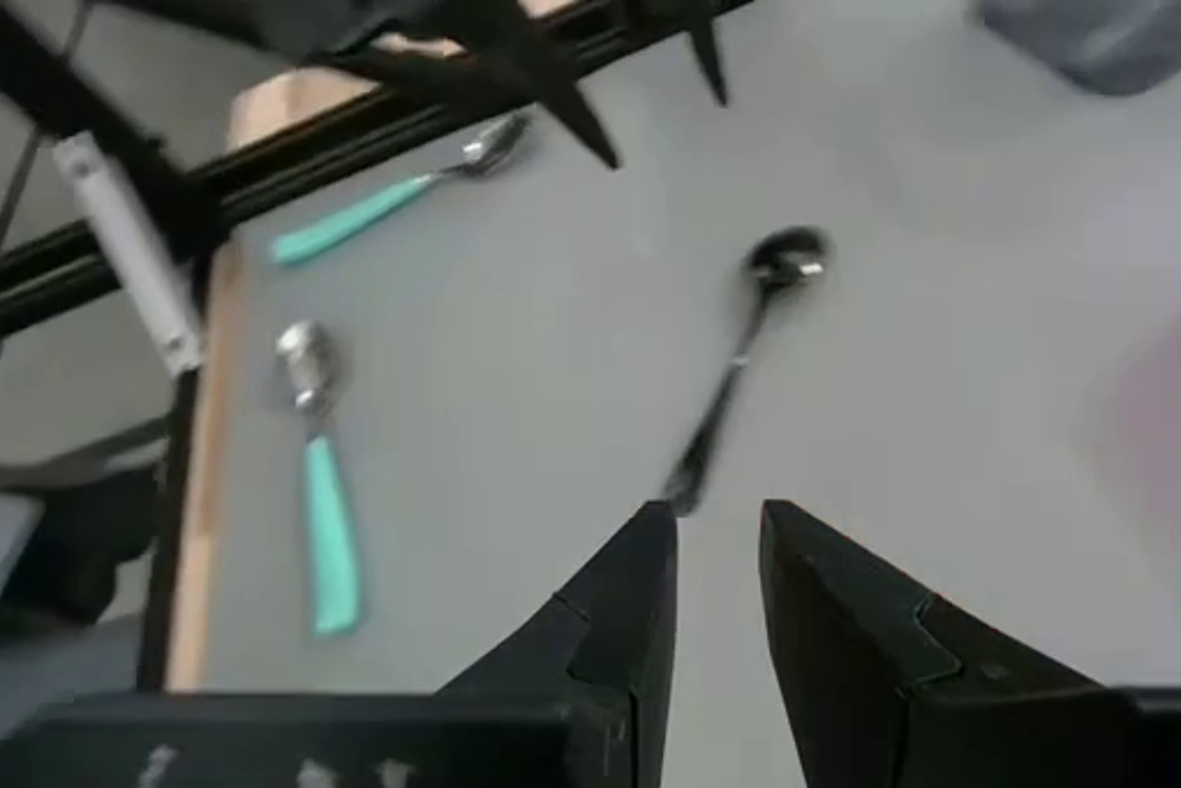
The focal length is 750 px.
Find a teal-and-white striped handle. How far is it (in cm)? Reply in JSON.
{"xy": [303, 243], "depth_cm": 49.6}
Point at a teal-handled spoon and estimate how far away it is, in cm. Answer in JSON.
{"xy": [493, 146], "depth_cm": 49.0}
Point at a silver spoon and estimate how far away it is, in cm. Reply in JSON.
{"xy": [786, 262], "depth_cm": 38.1}
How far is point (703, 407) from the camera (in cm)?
35.9
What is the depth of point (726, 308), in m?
0.385
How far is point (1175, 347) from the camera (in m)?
0.311
